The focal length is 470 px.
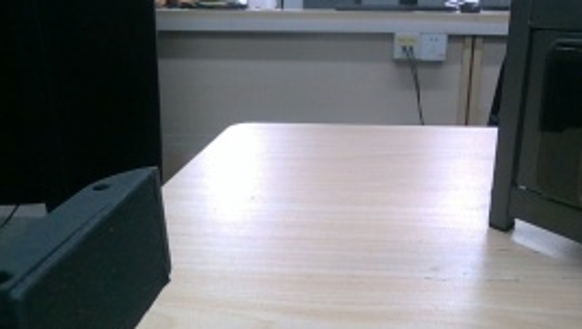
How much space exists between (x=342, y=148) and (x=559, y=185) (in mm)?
240

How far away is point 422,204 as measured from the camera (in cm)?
33.4

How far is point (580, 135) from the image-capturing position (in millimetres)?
228

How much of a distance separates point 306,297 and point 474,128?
1.216 feet

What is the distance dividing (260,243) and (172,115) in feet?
4.557

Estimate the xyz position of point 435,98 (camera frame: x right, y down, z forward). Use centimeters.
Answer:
(44.8, -20.3, 140.4)

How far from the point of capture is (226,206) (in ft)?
1.134

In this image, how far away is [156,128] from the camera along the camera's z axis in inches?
53.54

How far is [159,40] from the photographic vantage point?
154.4 centimetres

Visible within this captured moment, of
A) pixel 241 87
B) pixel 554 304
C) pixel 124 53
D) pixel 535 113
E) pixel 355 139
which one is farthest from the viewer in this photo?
pixel 241 87

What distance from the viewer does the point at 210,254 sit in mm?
281

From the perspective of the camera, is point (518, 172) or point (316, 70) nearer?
point (518, 172)

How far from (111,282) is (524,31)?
0.816 ft

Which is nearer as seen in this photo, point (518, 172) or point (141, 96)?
point (518, 172)

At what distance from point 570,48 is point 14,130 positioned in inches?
57.57

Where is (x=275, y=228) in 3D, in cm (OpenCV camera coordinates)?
(-0.9, 4.1, 30.8)

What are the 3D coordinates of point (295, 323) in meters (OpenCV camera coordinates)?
(0.003, 0.072, 0.217)

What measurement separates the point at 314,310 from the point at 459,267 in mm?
88

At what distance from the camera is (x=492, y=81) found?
134.6 centimetres

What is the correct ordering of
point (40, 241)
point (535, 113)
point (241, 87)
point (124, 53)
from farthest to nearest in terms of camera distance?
point (241, 87), point (124, 53), point (535, 113), point (40, 241)

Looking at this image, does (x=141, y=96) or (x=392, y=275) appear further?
(x=141, y=96)

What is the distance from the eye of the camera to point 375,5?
5.989 feet

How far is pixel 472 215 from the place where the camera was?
315mm
